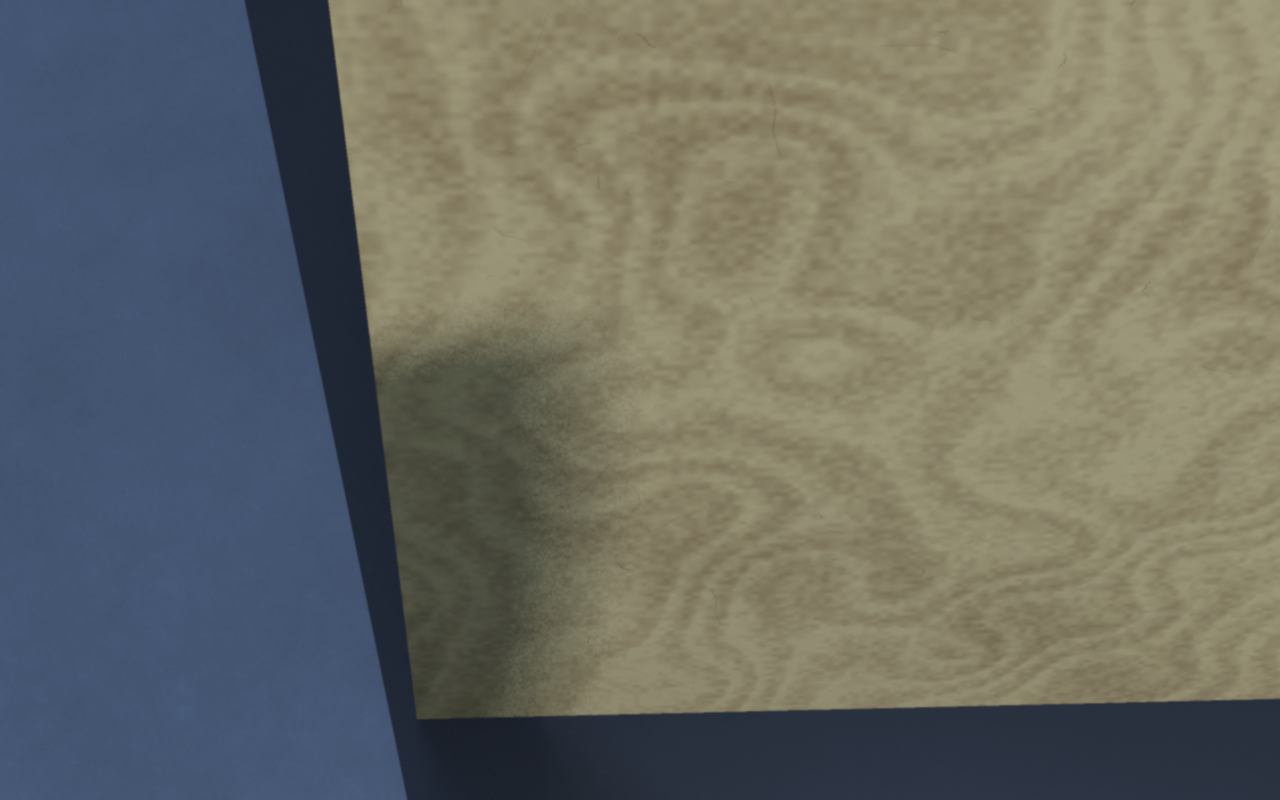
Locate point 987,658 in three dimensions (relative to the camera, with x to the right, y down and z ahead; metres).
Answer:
(0.057, 0.042, 0.382)

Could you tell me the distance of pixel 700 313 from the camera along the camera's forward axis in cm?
29.5

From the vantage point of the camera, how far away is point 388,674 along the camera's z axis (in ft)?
1.305

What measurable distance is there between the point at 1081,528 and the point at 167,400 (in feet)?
0.566

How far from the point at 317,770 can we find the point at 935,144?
0.174 meters

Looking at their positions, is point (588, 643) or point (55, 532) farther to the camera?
point (55, 532)

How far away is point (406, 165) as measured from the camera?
26.8 centimetres

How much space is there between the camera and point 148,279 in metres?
0.441

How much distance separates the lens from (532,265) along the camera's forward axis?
0.935 ft

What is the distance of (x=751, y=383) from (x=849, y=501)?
0.036 m

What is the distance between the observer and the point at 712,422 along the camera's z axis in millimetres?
317

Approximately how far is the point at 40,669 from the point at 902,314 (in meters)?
0.177

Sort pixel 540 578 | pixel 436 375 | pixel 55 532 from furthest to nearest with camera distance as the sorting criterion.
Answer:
pixel 55 532 > pixel 540 578 > pixel 436 375

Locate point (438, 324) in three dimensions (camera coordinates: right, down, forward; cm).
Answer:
(-2.5, -1.0, 29.5)

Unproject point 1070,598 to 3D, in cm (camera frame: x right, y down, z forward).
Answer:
(6.7, 3.1, 36.5)

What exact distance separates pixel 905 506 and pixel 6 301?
18.8cm

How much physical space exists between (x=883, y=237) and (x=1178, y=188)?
3.5cm

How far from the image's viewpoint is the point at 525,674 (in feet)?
1.249

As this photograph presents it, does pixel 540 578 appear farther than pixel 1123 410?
Yes

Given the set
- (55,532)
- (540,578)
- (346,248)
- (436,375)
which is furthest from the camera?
(346,248)

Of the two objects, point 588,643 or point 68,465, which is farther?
point 68,465

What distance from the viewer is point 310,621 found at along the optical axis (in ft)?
1.323

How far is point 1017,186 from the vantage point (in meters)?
0.275
